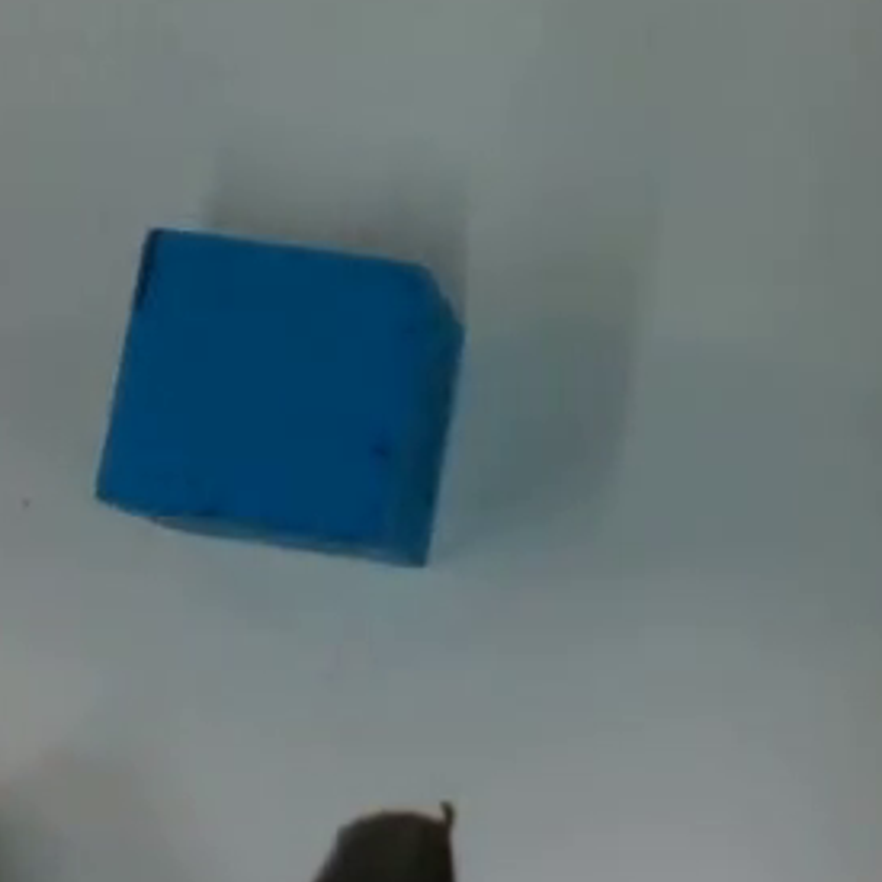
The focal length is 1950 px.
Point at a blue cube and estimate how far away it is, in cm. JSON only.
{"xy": [290, 376], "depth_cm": 33.1}
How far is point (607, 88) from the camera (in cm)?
38.7
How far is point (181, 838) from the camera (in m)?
0.371
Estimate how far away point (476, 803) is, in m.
0.366
